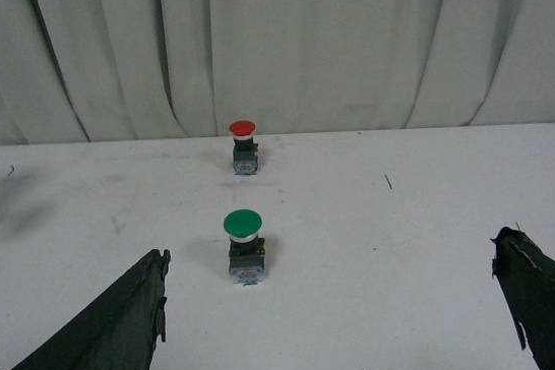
Camera-wise, the red button at pixel x=244, y=127 or the green button at pixel x=242, y=224, which is closer?
=> green button
Does the green button at pixel x=242, y=224 measure less than 2 cm from side to side? Yes or no?
=> No
The red button at pixel x=244, y=127 from the green button at pixel x=242, y=224, distance? [cm] Digits only.
=> 23.1
